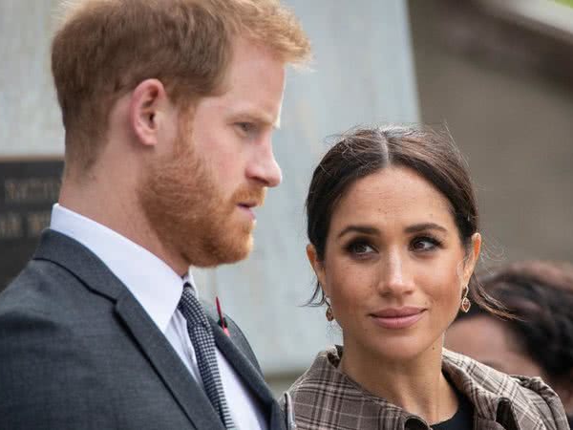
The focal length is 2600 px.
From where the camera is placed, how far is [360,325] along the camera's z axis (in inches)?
241

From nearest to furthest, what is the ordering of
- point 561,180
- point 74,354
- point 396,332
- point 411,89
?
point 74,354 → point 396,332 → point 411,89 → point 561,180

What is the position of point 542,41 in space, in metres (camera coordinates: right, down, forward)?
(1.53, -1.03, 15.45)

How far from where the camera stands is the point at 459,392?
6.64m

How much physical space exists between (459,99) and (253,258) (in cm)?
568

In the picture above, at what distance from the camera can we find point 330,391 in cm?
635

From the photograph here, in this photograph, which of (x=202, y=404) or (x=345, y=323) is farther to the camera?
(x=345, y=323)

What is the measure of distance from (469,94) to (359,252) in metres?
8.98

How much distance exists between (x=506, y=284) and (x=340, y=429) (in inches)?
108

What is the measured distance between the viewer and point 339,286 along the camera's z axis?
6191mm

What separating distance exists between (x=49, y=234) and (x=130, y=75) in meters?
0.37

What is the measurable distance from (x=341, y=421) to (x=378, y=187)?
57cm

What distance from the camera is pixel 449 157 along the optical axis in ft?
21.5

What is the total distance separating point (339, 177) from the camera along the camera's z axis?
6.43 metres

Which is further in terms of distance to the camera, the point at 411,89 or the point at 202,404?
the point at 411,89

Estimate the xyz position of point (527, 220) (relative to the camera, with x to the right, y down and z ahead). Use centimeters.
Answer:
(140, 3, 1510)

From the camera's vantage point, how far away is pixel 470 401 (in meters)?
6.56

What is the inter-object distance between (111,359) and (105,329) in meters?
0.11

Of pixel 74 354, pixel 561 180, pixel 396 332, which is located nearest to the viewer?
pixel 74 354

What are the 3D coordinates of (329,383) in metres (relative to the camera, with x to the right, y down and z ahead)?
(0.11, 0.41, 6.37)

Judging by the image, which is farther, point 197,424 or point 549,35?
point 549,35

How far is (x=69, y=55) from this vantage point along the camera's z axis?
17.4 ft

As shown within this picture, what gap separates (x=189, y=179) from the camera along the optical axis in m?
5.12
